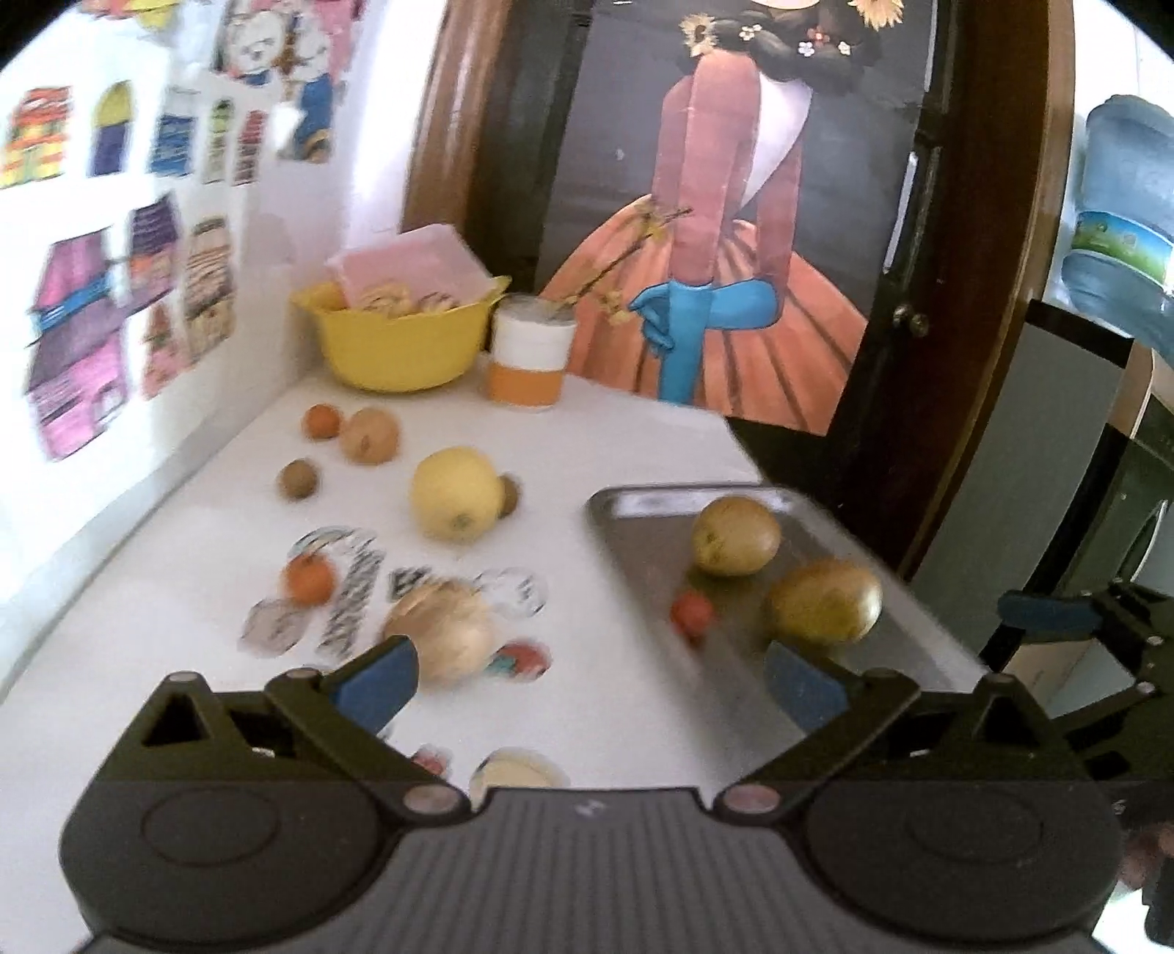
> To get the metal tray at (646,525) onto the yellow bowl at (373,352), is the required image direction down or up?
up
> Assess: is the orange-white cup narrow enough for a finger spread of 1 inch? Yes or no?
no
> The camera is staying still. Which way should the yellow bowl at (373,352) move so it's centred from side to side in the photo?
right
> To get the orange-white cup onto the metal tray at (646,525), is the required image direction down or up?
down
